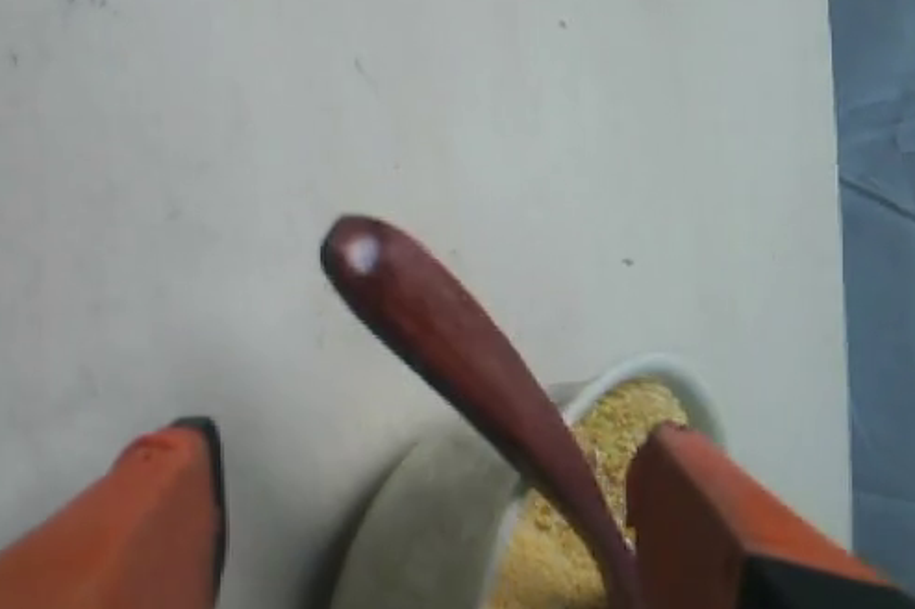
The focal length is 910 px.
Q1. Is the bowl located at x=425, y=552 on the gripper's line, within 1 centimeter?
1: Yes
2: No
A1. 2

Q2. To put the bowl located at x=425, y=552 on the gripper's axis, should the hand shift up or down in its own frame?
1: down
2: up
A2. 1

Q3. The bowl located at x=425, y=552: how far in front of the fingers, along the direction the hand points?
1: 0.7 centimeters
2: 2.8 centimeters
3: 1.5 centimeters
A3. 2

